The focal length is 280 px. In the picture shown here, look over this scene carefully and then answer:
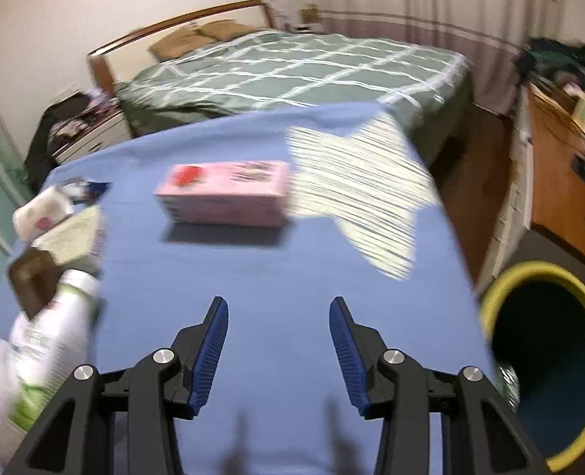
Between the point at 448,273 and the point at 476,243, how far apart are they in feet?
4.051

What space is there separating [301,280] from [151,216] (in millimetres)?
187

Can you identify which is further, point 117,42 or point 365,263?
point 117,42

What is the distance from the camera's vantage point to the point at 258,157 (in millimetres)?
316

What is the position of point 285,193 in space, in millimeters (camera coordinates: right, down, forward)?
(-5, -36, 226)

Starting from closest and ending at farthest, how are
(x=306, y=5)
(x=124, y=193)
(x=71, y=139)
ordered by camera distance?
(x=124, y=193)
(x=71, y=139)
(x=306, y=5)

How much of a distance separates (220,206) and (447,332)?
206mm

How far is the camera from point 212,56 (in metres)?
1.657

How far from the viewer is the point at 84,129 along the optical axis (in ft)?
4.576

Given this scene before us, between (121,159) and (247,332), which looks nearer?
(247,332)

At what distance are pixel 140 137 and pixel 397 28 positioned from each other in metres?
2.937

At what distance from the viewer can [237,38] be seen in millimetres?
1884

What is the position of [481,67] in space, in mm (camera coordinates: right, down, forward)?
(1807, -1577, 1748)

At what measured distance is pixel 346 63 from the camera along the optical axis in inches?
46.60

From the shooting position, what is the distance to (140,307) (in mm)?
201

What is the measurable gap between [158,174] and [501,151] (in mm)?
2287

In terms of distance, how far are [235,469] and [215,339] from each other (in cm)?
10.4

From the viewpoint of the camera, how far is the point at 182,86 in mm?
1272

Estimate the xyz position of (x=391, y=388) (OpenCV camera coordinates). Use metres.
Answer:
(0.029, 0.043, 0.066)

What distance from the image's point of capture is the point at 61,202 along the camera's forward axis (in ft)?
0.947

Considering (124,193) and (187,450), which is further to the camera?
(124,193)

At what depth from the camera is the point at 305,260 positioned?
8.48 inches

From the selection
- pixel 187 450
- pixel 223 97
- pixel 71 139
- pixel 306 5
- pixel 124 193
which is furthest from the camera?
pixel 306 5
